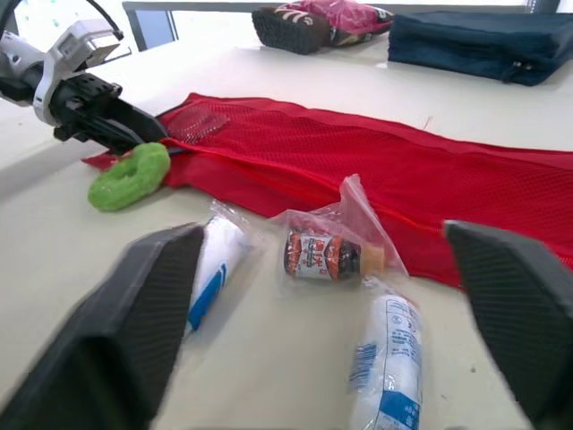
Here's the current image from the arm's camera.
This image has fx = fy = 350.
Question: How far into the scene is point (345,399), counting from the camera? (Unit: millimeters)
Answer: Looks like 167 millimeters.

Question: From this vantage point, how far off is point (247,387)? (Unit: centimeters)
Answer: Point (247,387) sits about 17.6 centimeters away.

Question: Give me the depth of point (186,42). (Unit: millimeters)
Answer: It's roughly 775 millimeters from the lens.

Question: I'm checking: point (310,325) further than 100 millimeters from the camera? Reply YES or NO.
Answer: YES

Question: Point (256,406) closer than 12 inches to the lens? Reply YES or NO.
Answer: YES

